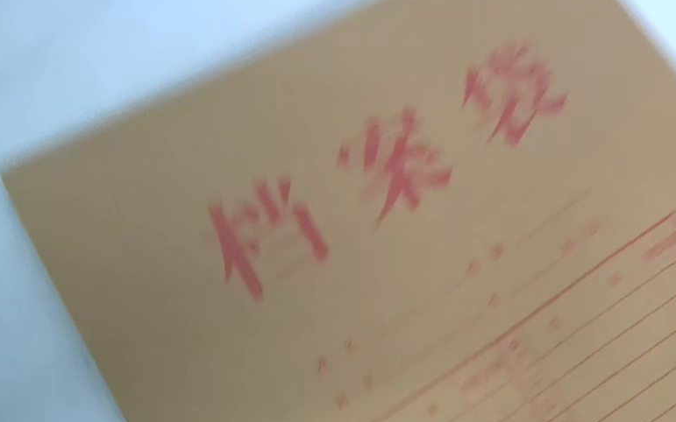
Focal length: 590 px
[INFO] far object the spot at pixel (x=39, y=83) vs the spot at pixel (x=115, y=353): the spot at pixel (x=39, y=83)
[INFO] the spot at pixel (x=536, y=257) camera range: 9.6 inches
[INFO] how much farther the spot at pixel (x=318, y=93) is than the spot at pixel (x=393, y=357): 1.6 inches
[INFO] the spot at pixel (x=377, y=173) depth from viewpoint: 10.2 inches
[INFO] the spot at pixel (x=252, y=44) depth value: 11.1 inches
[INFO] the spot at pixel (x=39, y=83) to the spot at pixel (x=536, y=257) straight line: 7.8 inches
